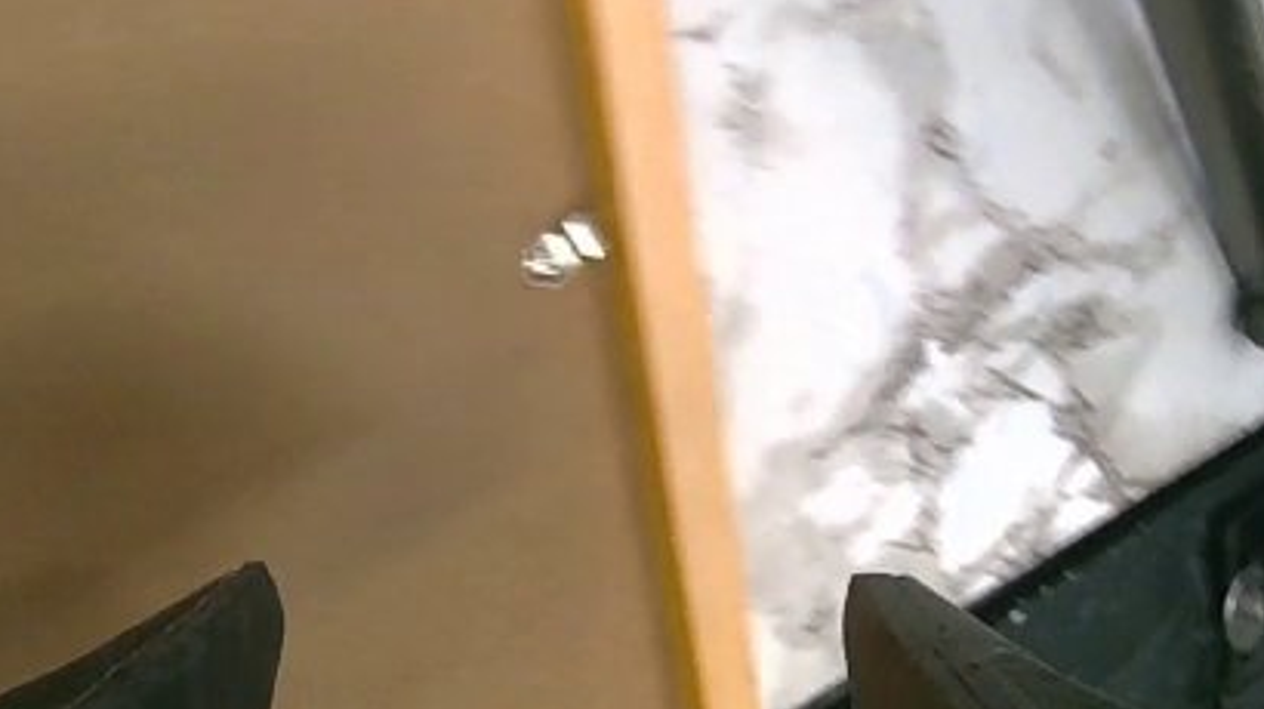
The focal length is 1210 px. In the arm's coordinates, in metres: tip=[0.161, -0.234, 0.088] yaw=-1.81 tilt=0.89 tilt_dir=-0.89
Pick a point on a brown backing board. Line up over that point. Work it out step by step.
Brown backing board: at (109, 106)
Where the gripper would land: (350, 501)
Gap right in the picture ≈ -0.034 m
Gap up in the picture ≈ 0.062 m
Picture right, in the arm's axes = (cos(yaw), sin(yaw)) = (cos(-1.81), sin(-1.81)) = (-0.237, -0.972)
Picture up, in the arm's axes = (-sin(yaw), cos(yaw)) = (0.972, -0.237)
Move = gap right × picture right + gap up × picture up = -0.034 × (-0.237, -0.972) + 0.062 × (0.972, -0.237) = (0.068, 0.018) m
Target = tip + move = (0.161, -0.234) + (0.068, 0.018) = (0.229, -0.216) m
Distance to move = √(0.068² + 0.018²) = 0.070 m
Lined up to begin with (within 0.02 m)? 0.070 ≥ 0.02, so no
